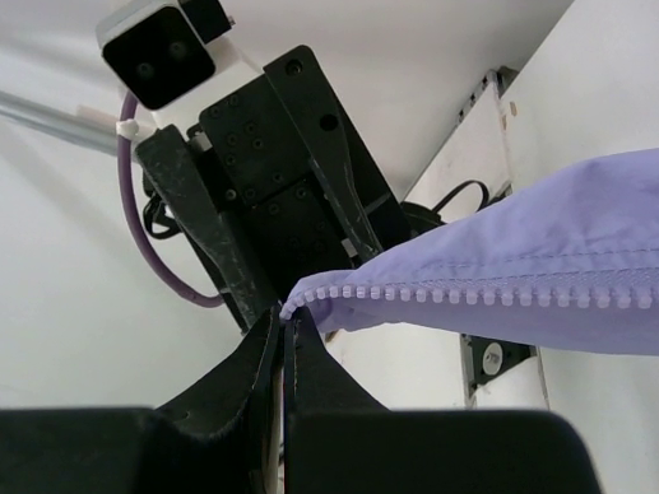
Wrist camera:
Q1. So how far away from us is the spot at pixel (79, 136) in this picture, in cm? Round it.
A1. 71

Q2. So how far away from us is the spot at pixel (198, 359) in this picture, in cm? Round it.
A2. 123

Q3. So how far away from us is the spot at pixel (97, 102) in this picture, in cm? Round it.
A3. 78

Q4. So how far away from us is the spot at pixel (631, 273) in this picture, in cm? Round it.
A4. 14

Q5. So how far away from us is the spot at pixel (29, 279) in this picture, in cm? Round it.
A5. 106

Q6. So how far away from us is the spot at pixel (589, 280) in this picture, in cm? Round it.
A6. 14

